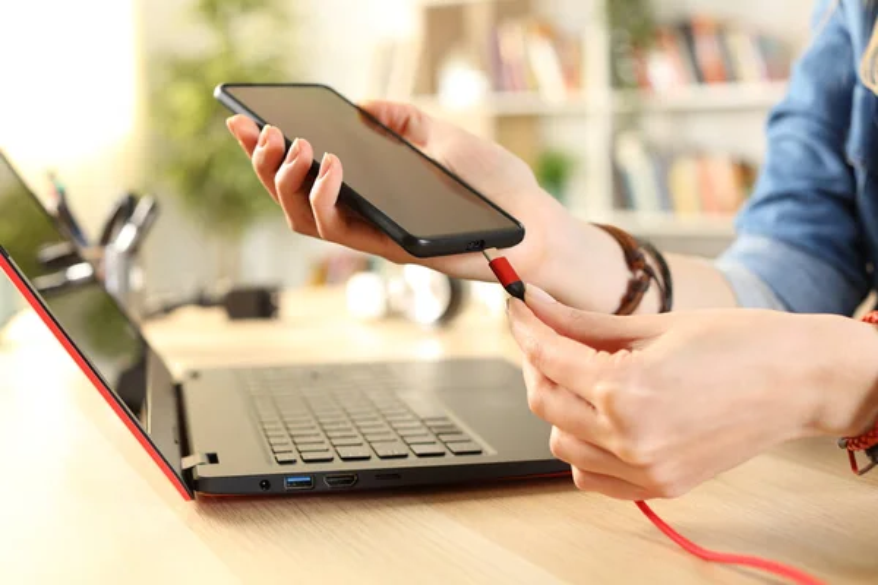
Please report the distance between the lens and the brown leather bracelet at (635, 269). Roughly 78.7 centimetres.
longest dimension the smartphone Roughly 14.9 centimetres.
